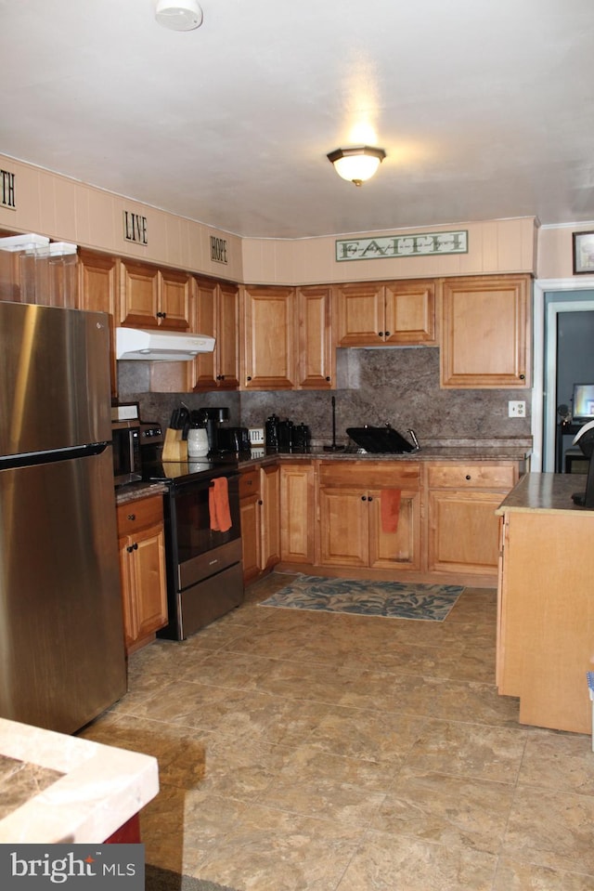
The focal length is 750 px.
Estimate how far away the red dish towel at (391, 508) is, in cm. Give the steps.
Endpoints: (390, 489), (390, 533)
Real span: about 29.6 cm
Apparent span = 533 - 489 = 44 px
Distance from the camera = focal length * real span / apparent span = 750 * 29.6 / 44 = 504.5 cm
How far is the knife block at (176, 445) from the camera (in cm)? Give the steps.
Endpoints: (174, 429), (174, 462)
Real span: about 21.1 cm
Apparent span = 462 - 429 = 33 px
Distance from the camera = focal length * real span / apparent span = 750 * 21.1 / 33 = 479.5 cm
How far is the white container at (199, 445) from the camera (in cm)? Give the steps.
Endpoints: (198, 428), (198, 460)
Real span: about 20.7 cm
Apparent span = 460 - 428 = 32 px
Distance from the camera = focal length * real span / apparent span = 750 * 20.7 / 32 = 485.2 cm
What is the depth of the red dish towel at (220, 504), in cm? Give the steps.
Endpoints: (218, 477), (221, 533)
Real span: about 31.8 cm
Apparent span = sqrt((221 - 218)^2 + (533 - 477)^2) = 56 px
Distance from the camera = focal length * real span / apparent span = 750 * 31.8 / 56 = 425.9 cm
